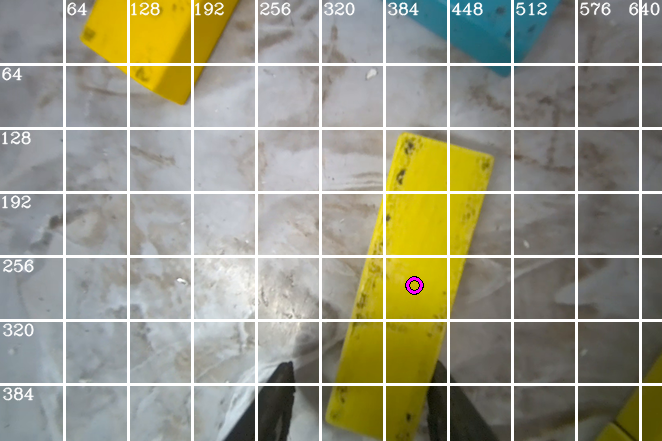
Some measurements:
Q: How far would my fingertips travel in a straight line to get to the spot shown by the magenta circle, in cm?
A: 3.9 cm.
